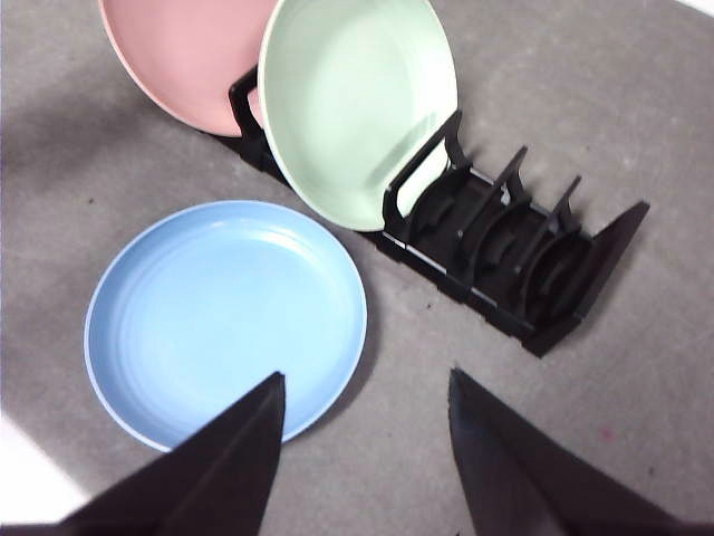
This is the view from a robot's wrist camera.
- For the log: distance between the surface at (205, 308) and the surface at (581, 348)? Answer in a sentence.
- That's roughly 29.8 cm.
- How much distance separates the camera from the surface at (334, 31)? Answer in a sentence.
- That's 38.4 cm.
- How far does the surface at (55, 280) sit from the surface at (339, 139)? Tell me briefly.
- Roughly 25.3 cm in a straight line.
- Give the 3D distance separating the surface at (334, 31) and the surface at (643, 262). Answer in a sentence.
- It comes to 32.5 cm.
